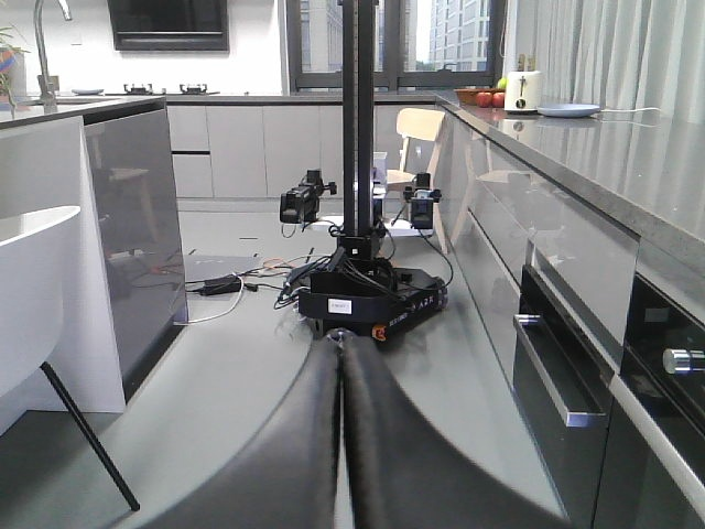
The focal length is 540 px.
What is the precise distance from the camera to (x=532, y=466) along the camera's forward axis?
1.466 metres

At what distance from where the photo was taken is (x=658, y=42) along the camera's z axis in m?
2.026

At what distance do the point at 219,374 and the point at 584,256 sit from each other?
52.39 inches

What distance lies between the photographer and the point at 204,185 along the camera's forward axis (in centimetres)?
398.0

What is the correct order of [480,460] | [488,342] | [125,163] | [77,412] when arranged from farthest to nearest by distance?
[488,342], [125,163], [480,460], [77,412]

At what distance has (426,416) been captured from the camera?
168.2 cm

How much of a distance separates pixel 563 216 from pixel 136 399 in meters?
1.416

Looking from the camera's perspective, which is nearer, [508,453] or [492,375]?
[508,453]

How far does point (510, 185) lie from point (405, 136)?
1605mm

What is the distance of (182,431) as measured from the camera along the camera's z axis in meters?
1.622

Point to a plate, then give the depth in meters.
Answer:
(567, 108), 2.045 meters

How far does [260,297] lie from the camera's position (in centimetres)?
254.7

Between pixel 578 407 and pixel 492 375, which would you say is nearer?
pixel 578 407

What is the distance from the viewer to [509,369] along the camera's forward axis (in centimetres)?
168.2

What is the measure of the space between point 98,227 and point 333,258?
828 millimetres

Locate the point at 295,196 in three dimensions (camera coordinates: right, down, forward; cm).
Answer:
(-17.1, -17.0, 211.9)

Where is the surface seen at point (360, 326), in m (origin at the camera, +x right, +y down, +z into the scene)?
(0.076, 0.312, 1.958)

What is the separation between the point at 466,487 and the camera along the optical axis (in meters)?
0.065
